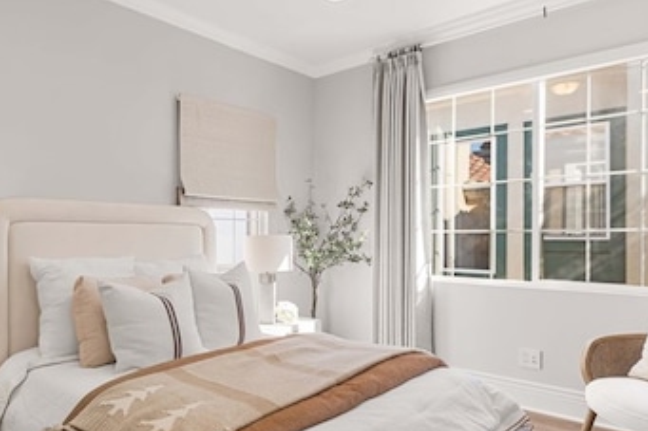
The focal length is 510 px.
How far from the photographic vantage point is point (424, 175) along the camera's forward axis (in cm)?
407

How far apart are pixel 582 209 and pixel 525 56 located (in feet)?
3.66

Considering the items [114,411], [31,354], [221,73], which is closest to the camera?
[114,411]

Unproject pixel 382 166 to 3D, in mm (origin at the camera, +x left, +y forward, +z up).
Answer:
(-434, 4198, 380)

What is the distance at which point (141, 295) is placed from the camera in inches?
85.6

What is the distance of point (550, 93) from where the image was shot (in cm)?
382

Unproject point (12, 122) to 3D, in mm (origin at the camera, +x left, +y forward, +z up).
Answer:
(1700, 2590, 504)

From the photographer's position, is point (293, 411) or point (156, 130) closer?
point (293, 411)

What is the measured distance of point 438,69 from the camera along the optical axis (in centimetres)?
413

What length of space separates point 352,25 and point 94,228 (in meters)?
2.39

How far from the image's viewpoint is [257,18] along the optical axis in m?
3.67

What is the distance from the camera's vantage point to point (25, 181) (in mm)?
2623

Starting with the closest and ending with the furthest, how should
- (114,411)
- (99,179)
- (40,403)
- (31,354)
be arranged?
1. (114,411)
2. (40,403)
3. (31,354)
4. (99,179)

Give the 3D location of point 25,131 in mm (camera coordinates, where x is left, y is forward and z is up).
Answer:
(1657, 2642, 460)

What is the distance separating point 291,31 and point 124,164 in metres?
1.68

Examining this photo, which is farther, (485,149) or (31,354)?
(485,149)

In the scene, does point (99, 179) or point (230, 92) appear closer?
point (99, 179)

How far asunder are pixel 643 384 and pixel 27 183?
3.35 metres

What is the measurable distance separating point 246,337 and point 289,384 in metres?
0.83

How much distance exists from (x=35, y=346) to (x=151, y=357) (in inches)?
34.3

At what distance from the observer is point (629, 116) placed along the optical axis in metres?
3.58

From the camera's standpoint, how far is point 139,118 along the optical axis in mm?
3243

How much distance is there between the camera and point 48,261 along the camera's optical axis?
2470mm
